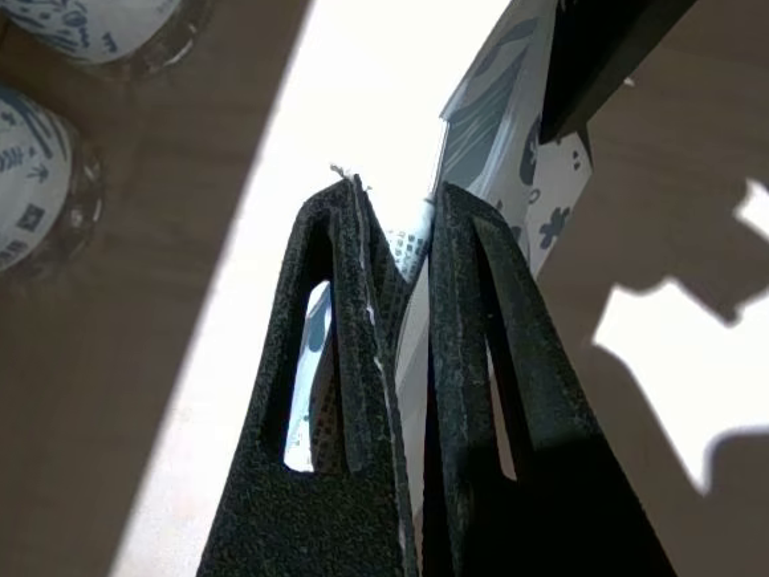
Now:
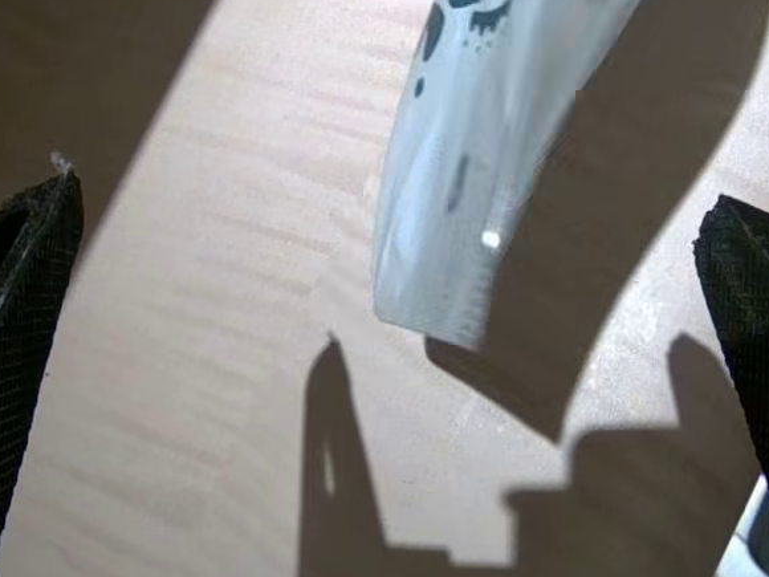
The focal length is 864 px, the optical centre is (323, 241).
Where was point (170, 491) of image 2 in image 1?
out of view
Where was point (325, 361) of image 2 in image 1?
out of view
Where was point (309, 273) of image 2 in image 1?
out of view
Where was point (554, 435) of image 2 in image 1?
out of view
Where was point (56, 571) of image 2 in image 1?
out of view
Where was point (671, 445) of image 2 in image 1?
out of view
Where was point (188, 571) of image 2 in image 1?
out of view
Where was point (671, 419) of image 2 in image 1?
out of view
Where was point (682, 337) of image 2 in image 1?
out of view
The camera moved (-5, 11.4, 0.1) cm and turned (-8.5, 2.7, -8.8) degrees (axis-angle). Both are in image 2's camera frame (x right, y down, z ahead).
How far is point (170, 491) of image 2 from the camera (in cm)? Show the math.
In image 1: out of view, so can't triangulate
Depth by eye: about 26.1 cm
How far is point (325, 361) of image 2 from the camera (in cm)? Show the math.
In image 1: out of view, so can't triangulate
Depth by eye: about 25.5 cm
